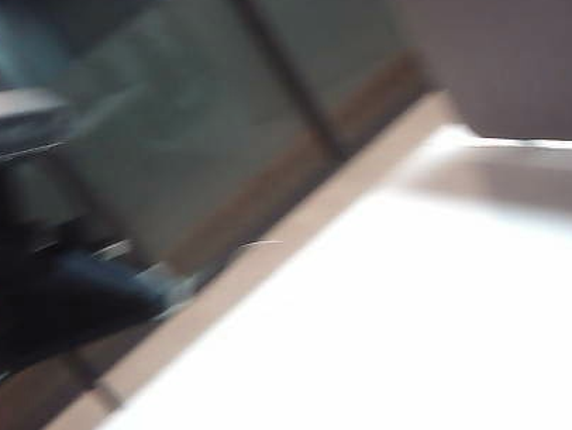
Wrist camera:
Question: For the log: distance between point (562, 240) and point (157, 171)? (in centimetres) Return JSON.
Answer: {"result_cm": 228.8}

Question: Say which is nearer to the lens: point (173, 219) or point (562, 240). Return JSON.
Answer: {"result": "point (562, 240)"}

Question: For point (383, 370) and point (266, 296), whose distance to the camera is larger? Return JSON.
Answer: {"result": "point (266, 296)"}

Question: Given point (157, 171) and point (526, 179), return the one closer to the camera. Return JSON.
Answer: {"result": "point (526, 179)"}

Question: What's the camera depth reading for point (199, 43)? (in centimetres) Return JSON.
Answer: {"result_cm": 272.0}

